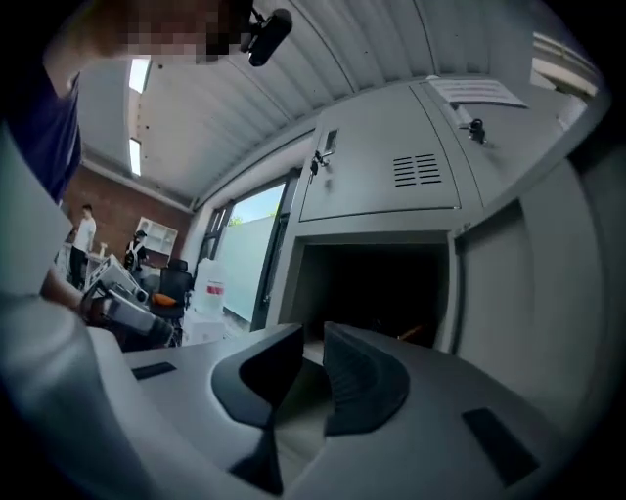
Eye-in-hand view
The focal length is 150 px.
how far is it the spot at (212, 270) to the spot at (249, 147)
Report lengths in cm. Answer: Somewhere around 161 cm.
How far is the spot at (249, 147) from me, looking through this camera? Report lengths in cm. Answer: Roughly 163 cm from the viewpoint.
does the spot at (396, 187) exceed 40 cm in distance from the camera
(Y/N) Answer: N
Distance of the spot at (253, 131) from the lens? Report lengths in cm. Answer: The spot at (253, 131) sits about 138 cm away.
